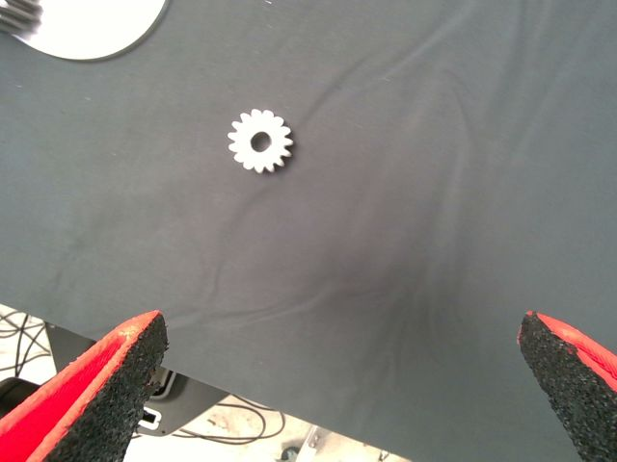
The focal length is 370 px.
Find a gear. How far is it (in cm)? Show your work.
Location: (260, 139)
Opposite edges: (242, 163), (279, 117)
Span in pixels = sqrt((279 - 242)**2 + (163 - 117)**2) = 59 px
True span ~ 3.9 cm
Depth = focal length * true span / span in pixels = 370 * 3.9 / 59 = 24.5 cm
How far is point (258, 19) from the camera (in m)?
0.253
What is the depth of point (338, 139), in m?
0.273
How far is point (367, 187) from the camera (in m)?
0.282
